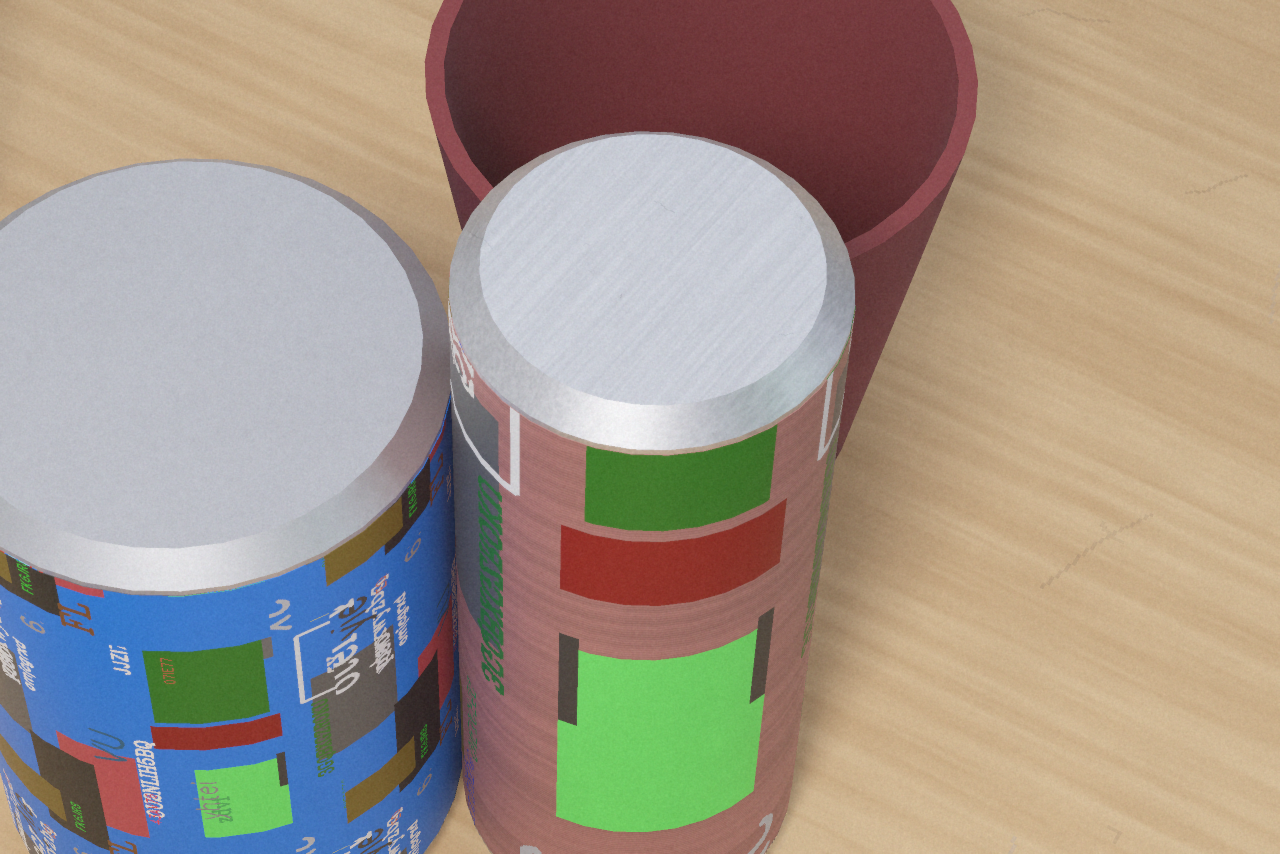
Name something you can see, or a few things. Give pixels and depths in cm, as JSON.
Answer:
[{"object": "can", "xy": [641, 492], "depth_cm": 41.7}]

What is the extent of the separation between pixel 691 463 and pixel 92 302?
9.1 cm

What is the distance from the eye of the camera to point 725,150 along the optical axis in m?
0.434

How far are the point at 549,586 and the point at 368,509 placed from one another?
28 mm

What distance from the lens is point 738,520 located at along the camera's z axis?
42.7cm

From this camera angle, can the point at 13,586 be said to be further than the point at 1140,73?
No

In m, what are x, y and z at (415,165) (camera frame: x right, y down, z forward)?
(-0.042, -0.049, 0.607)

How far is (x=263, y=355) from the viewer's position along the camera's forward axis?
44.2cm

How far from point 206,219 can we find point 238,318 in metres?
0.018

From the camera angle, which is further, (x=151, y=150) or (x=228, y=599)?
(x=151, y=150)

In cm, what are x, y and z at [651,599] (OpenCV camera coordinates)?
(0.2, 2.3, 43.8)

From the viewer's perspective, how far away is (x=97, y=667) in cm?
44.1

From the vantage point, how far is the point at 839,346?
420 mm

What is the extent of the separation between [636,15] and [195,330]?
133mm

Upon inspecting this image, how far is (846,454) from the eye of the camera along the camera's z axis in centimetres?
57.1

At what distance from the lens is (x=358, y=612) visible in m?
0.445

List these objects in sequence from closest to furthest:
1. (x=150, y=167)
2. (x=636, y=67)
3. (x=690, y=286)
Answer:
(x=690, y=286)
(x=150, y=167)
(x=636, y=67)

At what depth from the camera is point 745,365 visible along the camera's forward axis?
1.355 ft
